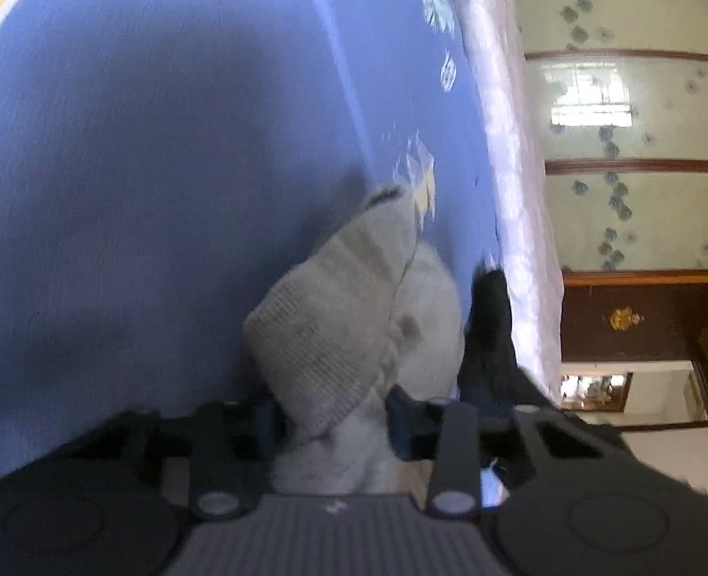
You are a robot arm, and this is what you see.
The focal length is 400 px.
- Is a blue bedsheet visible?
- yes
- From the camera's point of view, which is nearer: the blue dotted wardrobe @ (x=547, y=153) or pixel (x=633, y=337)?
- no blue dotted wardrobe in this image
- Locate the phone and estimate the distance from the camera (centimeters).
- not in view
